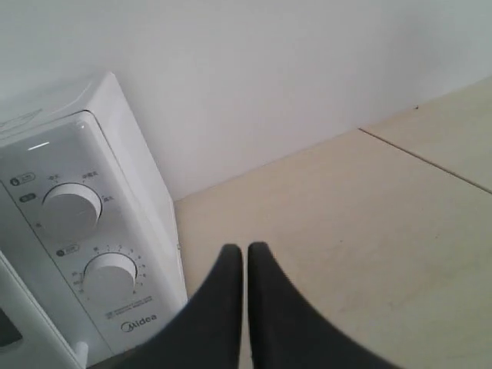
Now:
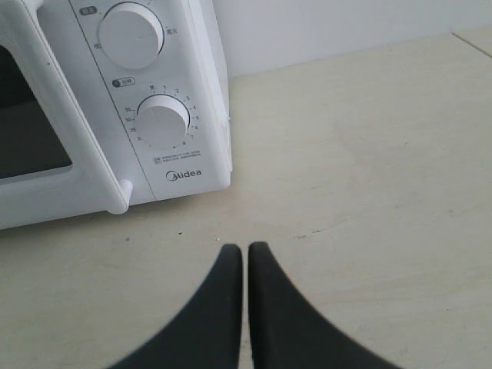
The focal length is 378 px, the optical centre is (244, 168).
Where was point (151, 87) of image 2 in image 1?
[95, 249]
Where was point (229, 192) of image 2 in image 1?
hidden
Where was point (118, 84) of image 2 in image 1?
[62, 254]
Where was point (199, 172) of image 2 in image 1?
[154, 316]
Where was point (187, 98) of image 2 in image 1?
[131, 250]
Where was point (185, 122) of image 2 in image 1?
[132, 275]
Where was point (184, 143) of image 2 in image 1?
[134, 292]
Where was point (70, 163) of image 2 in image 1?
[20, 337]
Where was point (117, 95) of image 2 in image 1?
[62, 263]
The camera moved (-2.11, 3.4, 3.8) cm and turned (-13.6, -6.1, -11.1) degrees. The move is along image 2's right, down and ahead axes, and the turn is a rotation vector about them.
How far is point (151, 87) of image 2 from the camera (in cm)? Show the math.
Match in image 1: (95, 249)
Lens distortion: small
With the camera's turn undone = (95, 249) rotated by (13.6, 6.1, 11.1) degrees = (138, 133)
Parallax in y = 133 − 87 = 46 px
Pixels from centre = 133 − 168 = -35 px
Depth = (focal length × move down − pixels from centre × move ahead) / parallax = (378 × 3.4 − (-35) × 3.8) / 46 = (1285.2 − (-133)) / 46 = 1418.2 / 46 = 30.8 cm
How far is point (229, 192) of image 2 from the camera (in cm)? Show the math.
Match in image 1: hidden, so can't triangulate
Estimated depth ≈ 41.8 cm
